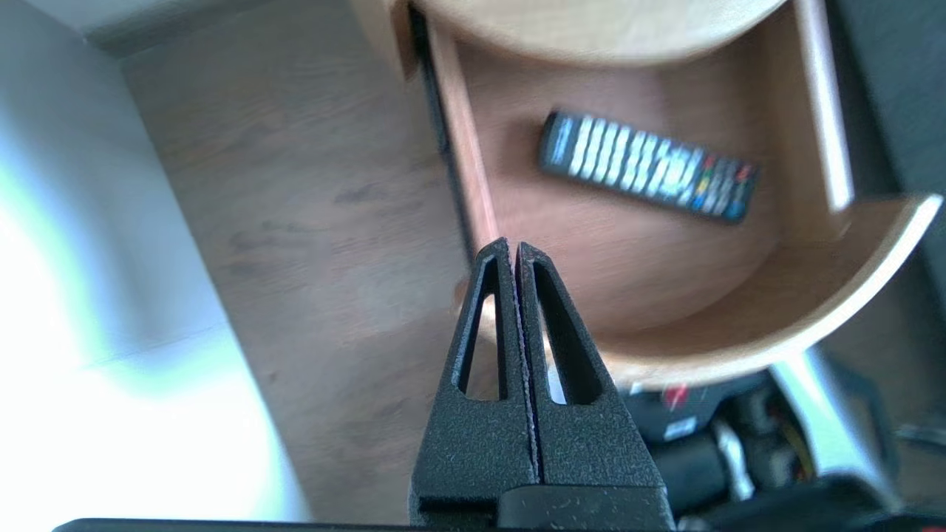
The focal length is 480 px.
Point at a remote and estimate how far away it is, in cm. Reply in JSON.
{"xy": [647, 165], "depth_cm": 39.3}
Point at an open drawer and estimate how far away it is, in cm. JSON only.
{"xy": [775, 326], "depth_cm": 33.6}
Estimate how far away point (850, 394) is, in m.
0.660
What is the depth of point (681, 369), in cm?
31.8
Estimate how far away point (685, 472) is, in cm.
69.4
